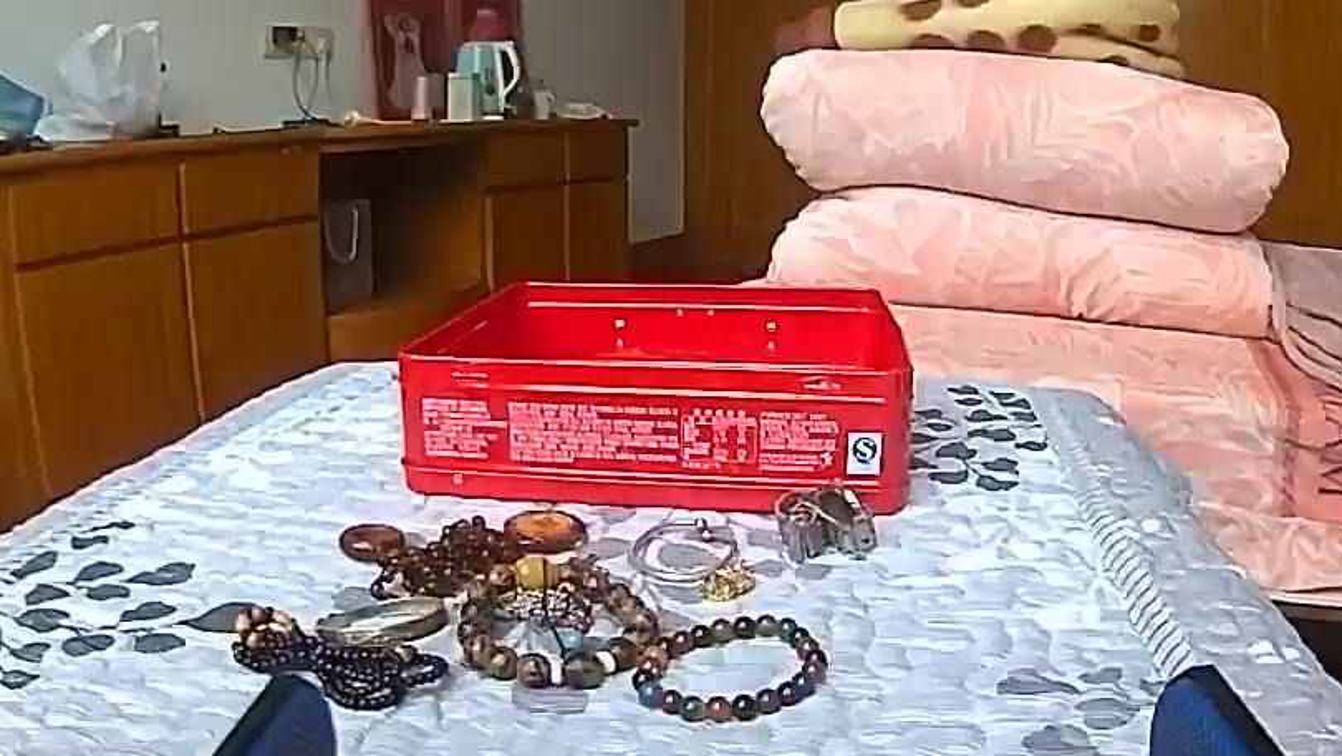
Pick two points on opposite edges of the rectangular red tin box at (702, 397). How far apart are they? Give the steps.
Actual span ≈ 24.2 cm
Opposite edges: (399, 392), (910, 402)
Span in the image = √((910 - 399)² + (402 - 392)²) = 511 px
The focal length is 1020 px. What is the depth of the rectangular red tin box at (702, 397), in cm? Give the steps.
Distance from the camera = focal length · actual span / span in the image = 1020 · 24.2 / 511 = 48.3 cm
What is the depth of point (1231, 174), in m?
1.066
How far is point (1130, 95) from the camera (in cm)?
111.6
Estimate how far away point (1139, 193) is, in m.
1.118
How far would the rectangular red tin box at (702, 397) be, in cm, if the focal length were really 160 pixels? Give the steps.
Distance from the camera = focal length · actual span / span in the image = 160 · 24.2 / 511 = 7.6 cm
